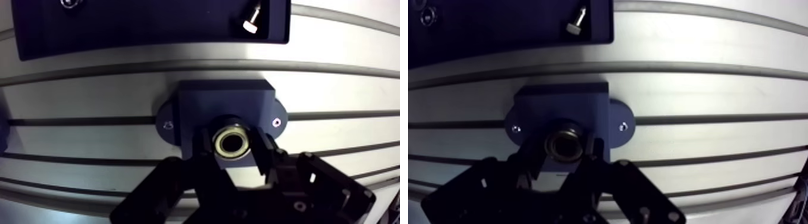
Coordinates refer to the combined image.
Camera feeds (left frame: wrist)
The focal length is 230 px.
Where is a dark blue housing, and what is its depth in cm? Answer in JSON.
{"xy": [220, 104], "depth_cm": 17.3}
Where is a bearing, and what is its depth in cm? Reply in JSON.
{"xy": [232, 143], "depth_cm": 17.8}
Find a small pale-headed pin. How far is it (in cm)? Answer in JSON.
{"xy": [252, 19], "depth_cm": 14.8}
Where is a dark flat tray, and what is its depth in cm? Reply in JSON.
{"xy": [149, 24], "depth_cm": 16.2}
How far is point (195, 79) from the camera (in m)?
0.19
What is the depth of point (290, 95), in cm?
19.6
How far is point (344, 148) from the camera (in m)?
0.23
